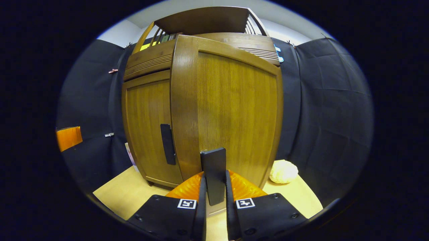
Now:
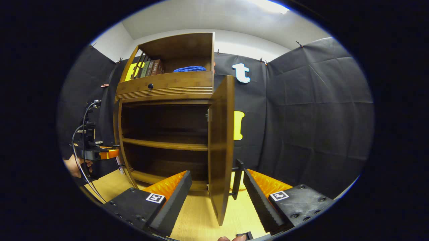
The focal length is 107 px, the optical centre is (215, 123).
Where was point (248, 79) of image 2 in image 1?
[281, 59]
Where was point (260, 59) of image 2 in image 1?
[288, 41]
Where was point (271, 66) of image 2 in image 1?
[301, 50]
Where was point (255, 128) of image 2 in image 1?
[292, 112]
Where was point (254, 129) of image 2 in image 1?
[291, 113]
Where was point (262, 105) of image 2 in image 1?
[297, 87]
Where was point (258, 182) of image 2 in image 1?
on the gripper
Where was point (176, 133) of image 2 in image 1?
hidden
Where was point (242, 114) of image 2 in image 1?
hidden
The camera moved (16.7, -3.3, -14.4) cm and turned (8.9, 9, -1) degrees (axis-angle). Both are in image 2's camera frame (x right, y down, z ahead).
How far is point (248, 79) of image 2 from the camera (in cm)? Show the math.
In image 1: (281, 59)
Lens distortion: too large to triangulate
Estimated depth ≈ 106.5 cm
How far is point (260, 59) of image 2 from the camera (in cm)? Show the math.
In image 1: (288, 41)
Lens distortion: too large to triangulate
Estimated depth ≈ 111.5 cm
